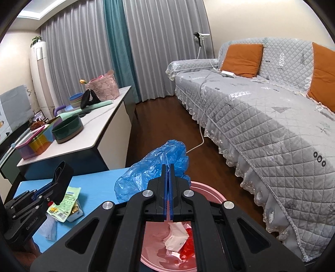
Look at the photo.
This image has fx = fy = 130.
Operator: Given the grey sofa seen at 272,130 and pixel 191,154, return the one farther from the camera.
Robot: pixel 191,154
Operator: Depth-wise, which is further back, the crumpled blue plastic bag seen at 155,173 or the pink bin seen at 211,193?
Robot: pink bin
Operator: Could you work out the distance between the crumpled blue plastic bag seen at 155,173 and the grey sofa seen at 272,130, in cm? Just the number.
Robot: 36.8
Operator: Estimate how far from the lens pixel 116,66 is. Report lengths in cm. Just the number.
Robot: 168.5
